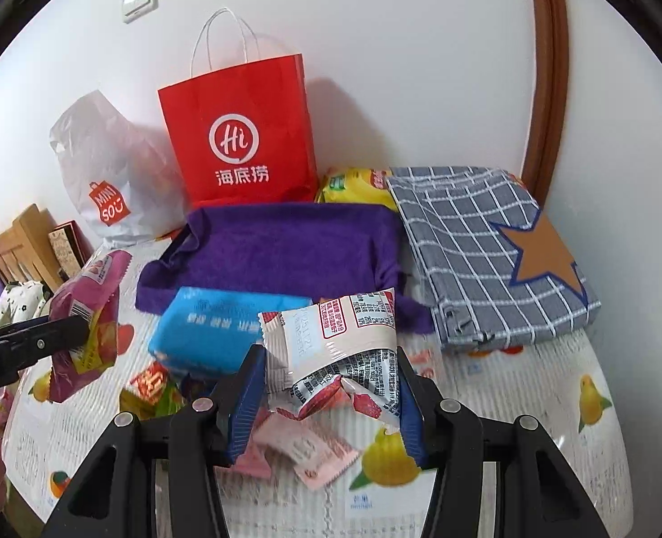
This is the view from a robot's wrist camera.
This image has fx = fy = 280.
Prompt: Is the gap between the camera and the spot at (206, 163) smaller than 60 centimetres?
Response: yep

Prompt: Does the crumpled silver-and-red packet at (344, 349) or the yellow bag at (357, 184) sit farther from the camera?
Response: the yellow bag

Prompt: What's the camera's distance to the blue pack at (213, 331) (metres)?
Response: roughly 0.229 metres

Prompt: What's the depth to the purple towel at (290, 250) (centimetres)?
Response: roughly 40.1 centimetres

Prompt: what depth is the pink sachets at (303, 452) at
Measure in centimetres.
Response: roughly 18.9 centimetres

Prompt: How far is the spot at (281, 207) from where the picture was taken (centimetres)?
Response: roughly 43.9 centimetres

